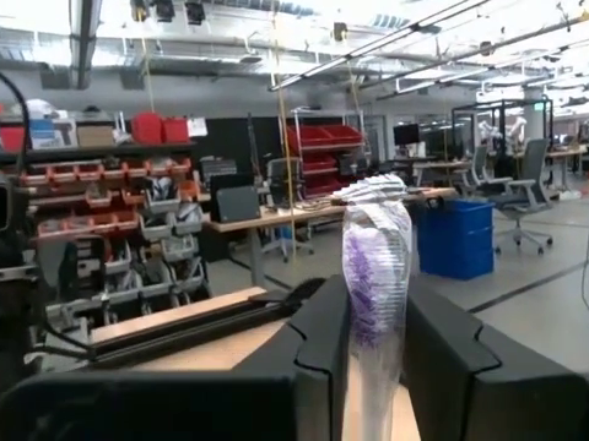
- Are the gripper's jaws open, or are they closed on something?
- They are closed around a plastic-wrapped item.
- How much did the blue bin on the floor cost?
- Can't tell from the photo.
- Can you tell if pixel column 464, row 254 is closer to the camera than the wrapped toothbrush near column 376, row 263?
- No
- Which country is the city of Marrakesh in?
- Marrakesh is in Morocco.
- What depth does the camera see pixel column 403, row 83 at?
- 5.3 m
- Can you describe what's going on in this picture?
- A gripper holds up a plastic-wrapped object with purple and white bristles in a large workshop with desks, office chairs, a blue bin and shelves full of red and grey bins.
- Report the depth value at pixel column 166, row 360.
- 0.5 m
